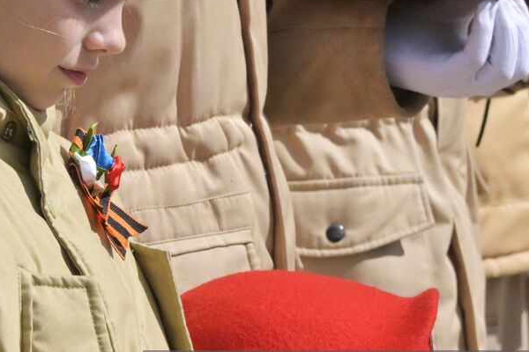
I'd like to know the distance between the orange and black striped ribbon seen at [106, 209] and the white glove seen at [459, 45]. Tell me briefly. About 0.41 metres, straight-line.
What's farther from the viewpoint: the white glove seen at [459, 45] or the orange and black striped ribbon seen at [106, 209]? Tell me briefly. The white glove, it's more distant.
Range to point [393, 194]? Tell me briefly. It's roughly 1.77 metres from the lens.
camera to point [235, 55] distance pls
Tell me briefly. 1.62 metres or so.
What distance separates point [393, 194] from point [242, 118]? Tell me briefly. ~0.18 metres
